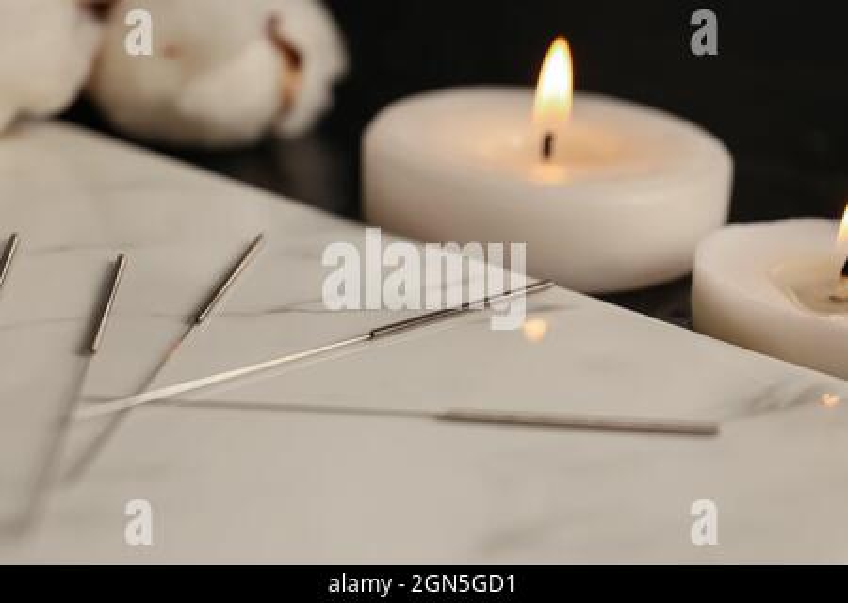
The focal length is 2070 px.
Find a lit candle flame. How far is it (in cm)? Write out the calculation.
Location: (554, 95)
Edge pixels: (545, 157), (560, 36)
Apparent size = sqrt((560 - 545)^2 + (157 - 36)^2) = 122 px
Real size: about 1.4 cm
Depth = focal length * real size / apparent size = 2070 * 1.4 / 122 = 23.8 cm
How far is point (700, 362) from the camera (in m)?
0.202
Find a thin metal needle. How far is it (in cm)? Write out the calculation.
Location: (483, 419)
Edge pixels: (174, 400), (717, 430)
Apparent size = sqrt((717 - 174)^2 + (430 - 400)^2) = 544 px
Real size: about 5.0 cm
Depth = focal length * real size / apparent size = 2070 * 5.0 / 544 = 19.0 cm
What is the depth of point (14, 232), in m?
0.227
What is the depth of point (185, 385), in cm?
19.5
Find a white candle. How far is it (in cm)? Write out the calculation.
Location: (556, 198)
Edge pixels: (364, 153), (726, 206)
Apparent size = sqrt((726 - 364)^2 + (206 - 153)^2) = 366 px
Real size: about 4.1 cm
Depth = focal length * real size / apparent size = 2070 * 4.1 / 366 = 23.2 cm
